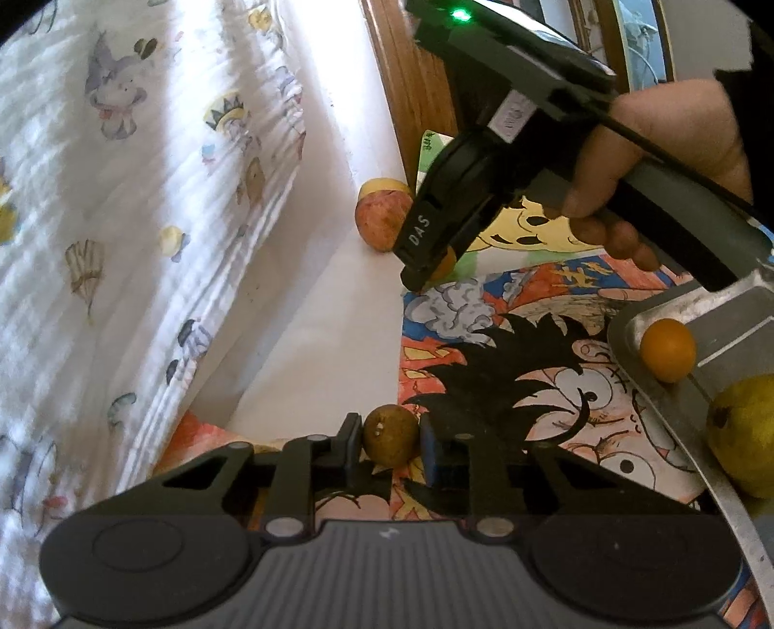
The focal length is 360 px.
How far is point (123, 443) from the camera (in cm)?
11.6
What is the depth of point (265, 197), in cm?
21.4
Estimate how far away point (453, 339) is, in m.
0.222
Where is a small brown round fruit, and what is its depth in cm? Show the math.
Pixel: (390, 436)
Endpoints: (389, 469), (392, 404)
Size in pixels = √((392 − 389)² + (469 − 404)²) = 65 px
Actual size ≈ 2.7 cm
Distance from the camera = focal length × actual size ÷ size in pixels = 360 × 2.7 ÷ 65 = 15.0 cm
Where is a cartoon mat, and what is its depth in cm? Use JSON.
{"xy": [503, 368], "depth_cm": 19.3}
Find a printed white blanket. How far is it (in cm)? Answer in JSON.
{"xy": [121, 194], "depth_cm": 11.9}
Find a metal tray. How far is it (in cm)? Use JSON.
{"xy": [677, 310], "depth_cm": 17.6}
